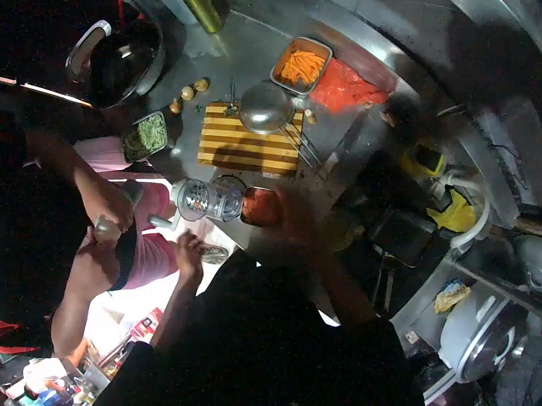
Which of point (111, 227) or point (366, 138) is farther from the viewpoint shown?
point (366, 138)

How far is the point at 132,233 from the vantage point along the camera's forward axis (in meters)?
0.65

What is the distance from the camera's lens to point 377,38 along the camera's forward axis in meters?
0.41

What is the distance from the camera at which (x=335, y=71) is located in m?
0.55

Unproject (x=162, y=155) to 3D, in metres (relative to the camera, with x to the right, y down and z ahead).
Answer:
(-0.368, -0.160, 0.687)

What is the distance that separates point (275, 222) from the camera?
592 mm

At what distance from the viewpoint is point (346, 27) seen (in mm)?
441

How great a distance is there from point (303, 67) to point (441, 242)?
81.7 centimetres

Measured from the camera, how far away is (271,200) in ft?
1.94

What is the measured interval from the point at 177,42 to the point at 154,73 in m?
0.16

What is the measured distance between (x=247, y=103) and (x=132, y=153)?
1.310 ft

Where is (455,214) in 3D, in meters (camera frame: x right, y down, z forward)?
(0.684, 0.046, 0.620)

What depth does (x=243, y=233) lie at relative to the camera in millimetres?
681

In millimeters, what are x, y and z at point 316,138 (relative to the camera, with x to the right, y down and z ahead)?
(136, -191, 635)

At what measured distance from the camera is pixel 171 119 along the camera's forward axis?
0.67 metres

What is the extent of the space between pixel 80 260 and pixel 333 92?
77.5cm

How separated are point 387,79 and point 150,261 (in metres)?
1.06

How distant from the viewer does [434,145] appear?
1.737ft

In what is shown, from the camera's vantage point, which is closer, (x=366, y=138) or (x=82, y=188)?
(x=82, y=188)

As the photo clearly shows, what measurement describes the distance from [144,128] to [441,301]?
4.164ft
